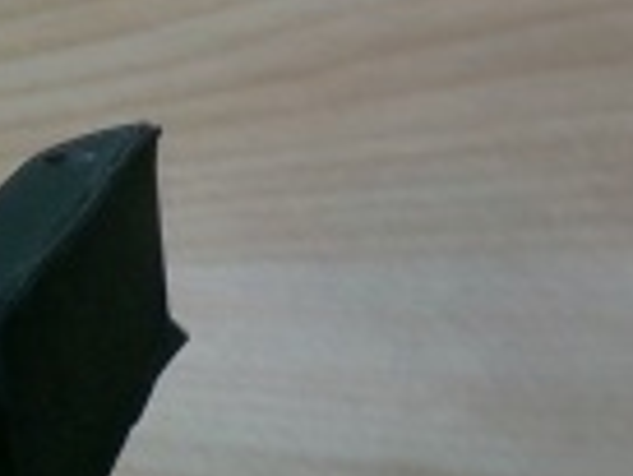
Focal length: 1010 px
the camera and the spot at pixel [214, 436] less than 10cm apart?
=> no
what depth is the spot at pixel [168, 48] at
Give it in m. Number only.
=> 0.180
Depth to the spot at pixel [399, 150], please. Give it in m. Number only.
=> 0.155
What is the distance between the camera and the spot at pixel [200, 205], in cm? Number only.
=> 16.2
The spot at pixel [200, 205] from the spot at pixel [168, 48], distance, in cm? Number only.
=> 3.5
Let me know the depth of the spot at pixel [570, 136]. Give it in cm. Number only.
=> 14.5
